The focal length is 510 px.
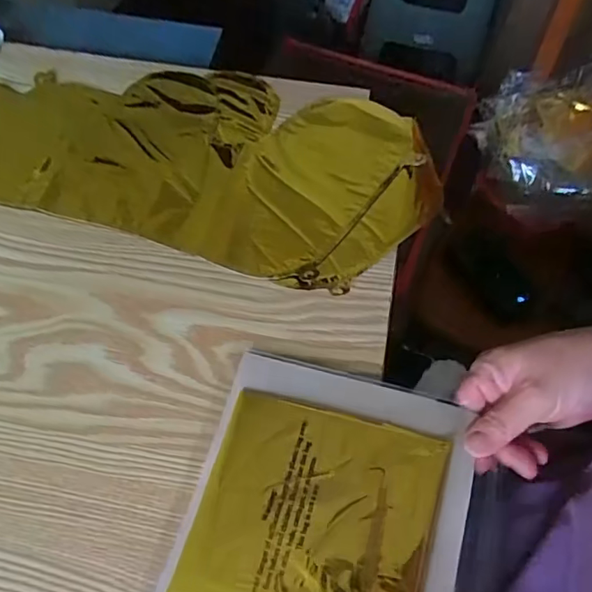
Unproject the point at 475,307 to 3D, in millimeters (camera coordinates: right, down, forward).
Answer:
(279, 24, 815)

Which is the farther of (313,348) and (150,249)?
(150,249)

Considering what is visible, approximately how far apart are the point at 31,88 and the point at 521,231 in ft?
2.14

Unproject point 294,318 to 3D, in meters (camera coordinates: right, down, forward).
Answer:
(-0.001, 0.019, 0.384)

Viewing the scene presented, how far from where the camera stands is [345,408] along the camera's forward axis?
333mm

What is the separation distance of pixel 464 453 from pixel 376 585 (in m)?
0.10

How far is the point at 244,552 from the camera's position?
0.28 metres

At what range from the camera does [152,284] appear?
0.40 m

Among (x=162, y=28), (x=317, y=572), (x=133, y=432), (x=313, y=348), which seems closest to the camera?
(x=317, y=572)

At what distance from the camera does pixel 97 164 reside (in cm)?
45.5

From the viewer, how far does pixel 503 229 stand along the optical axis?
0.79 meters

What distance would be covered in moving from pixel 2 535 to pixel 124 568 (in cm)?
8.0

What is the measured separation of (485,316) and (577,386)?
52.0 cm

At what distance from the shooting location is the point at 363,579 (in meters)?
0.27

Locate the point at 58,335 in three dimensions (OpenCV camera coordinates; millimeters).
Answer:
(-173, 31, 367)

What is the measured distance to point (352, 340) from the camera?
37.3cm

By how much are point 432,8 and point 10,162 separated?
1.82m

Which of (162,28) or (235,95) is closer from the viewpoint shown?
(235,95)

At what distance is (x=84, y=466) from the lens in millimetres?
315

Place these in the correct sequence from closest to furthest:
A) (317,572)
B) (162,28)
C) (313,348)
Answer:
(317,572), (313,348), (162,28)

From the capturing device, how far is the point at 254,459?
31.0 cm

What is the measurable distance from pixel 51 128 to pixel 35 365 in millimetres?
231

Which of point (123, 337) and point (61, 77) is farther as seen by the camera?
point (61, 77)
